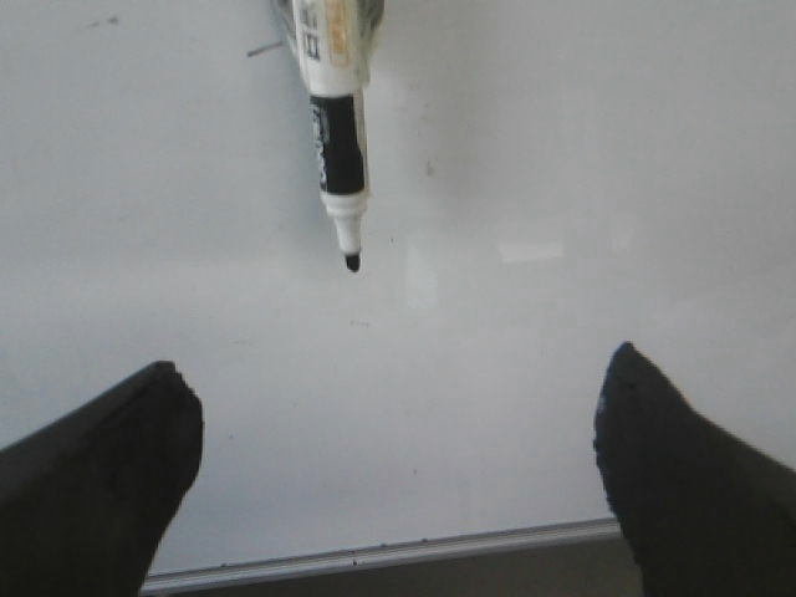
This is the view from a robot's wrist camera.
Query: Is the marker seen at (330, 44) positioned to the left or right of the gripper in this frame? Reply in plain English.
Result: Left.
Query: Up or down, and how much, to bring the fingers in line with the marker seen at (330, 44) in the wrist camera picture? Reply in plain English.
Result: Target offset 71 mm up.
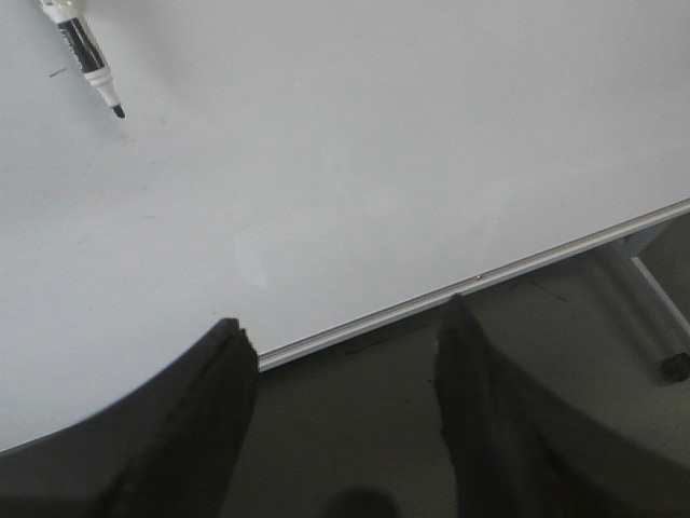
Query: Is the marker seen at (90, 58) positioned to the left or right of the gripper in this frame? Reply in plain English.
Result: Left.
Query: Up or down, and how much, to bring the fingers in line with the marker seen at (90, 58) in the wrist camera picture? Reply in plain English.
Result: Target offset 60 mm up.
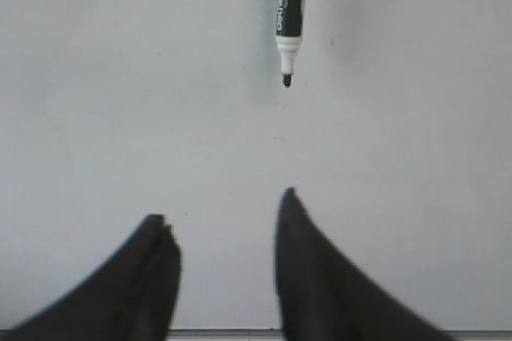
Query: Is the whiteboard seen at (77, 70) positioned to the left or right of the gripper in this frame? Reply in plain English.
Result: Left.
